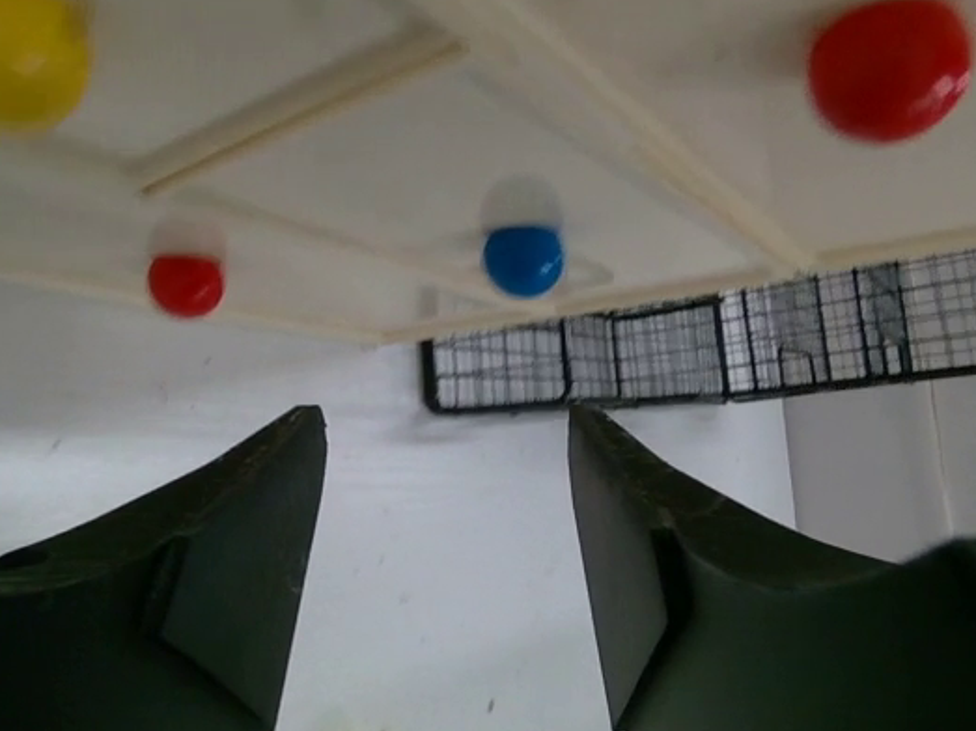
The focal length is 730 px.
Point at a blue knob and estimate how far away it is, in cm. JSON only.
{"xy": [521, 256], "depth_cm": 16.4}
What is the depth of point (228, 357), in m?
0.242
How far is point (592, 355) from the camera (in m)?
0.446
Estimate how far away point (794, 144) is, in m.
0.125
